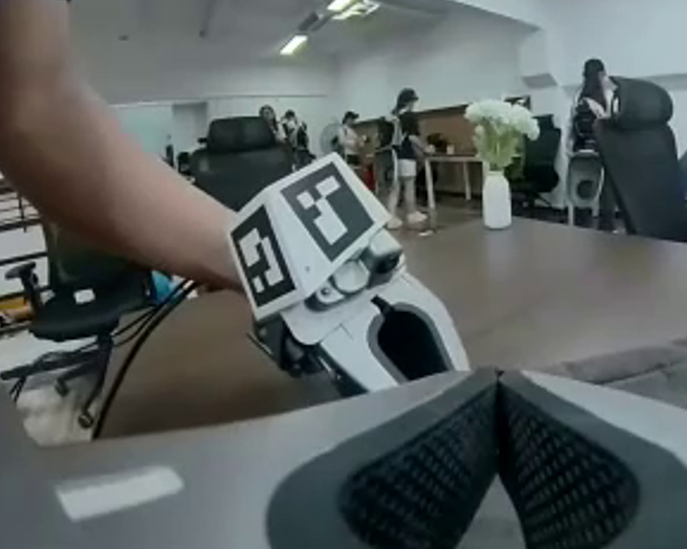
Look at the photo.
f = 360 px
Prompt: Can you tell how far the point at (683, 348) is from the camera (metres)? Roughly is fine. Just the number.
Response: 0.2

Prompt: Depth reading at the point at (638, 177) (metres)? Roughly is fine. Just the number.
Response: 0.7

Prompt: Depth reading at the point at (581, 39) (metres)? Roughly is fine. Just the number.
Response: 2.4

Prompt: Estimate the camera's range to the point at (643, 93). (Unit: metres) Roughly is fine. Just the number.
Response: 0.7

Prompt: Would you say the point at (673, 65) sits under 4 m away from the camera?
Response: yes

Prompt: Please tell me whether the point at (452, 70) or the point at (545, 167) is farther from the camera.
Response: point at (452, 70)

